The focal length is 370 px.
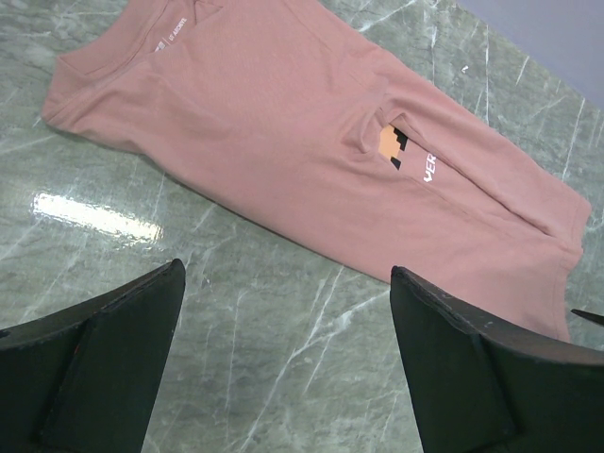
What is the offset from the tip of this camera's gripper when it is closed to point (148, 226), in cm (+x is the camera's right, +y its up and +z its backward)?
(-11.7, 1.9, -14.8)

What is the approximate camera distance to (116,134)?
0.291 metres

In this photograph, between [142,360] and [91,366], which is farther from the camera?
[142,360]

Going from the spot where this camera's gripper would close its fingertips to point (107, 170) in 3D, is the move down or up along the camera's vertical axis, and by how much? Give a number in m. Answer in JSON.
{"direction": "up", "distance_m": 0.064}

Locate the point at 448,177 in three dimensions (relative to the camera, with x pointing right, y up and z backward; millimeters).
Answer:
(179, 62, -445)

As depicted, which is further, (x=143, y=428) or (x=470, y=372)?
(x=143, y=428)

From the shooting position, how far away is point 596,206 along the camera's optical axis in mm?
594

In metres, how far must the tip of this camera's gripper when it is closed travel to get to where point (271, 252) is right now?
0.193

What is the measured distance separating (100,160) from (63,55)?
0.085 m

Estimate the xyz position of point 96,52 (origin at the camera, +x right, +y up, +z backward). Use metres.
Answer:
(-0.163, 0.141, -0.293)

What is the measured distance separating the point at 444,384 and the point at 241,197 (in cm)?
25.8

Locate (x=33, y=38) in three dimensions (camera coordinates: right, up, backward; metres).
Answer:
(-0.201, 0.144, -0.276)

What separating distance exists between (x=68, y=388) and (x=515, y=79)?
0.634m

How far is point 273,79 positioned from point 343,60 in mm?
91

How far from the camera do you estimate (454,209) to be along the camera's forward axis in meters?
0.442

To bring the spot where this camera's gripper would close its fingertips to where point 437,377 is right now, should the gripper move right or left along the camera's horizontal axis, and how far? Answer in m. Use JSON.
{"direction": "right", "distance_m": 0.042}

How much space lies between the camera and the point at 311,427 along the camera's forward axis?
34.1 centimetres

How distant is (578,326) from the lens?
539mm

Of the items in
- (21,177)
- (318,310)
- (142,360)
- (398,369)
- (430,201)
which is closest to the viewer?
(142,360)

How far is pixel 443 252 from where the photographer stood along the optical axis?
428 millimetres

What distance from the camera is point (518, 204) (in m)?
0.492

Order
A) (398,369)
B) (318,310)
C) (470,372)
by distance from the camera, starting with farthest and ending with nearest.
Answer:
(398,369) → (318,310) → (470,372)

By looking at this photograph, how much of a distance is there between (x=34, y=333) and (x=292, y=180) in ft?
0.927

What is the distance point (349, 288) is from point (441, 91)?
0.269 meters

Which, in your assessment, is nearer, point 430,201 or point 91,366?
point 91,366

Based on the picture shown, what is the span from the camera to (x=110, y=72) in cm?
29.5

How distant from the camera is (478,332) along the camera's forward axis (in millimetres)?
81
